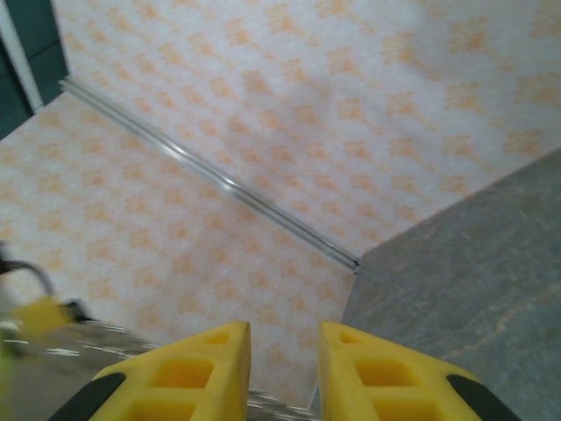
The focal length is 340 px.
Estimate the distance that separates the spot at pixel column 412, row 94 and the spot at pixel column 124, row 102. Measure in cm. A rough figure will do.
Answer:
74 centimetres
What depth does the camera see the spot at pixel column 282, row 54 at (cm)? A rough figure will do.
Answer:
61 centimetres
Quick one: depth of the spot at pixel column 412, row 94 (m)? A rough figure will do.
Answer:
0.56 metres
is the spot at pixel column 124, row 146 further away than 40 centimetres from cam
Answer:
yes
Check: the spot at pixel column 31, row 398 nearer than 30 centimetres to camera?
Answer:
yes
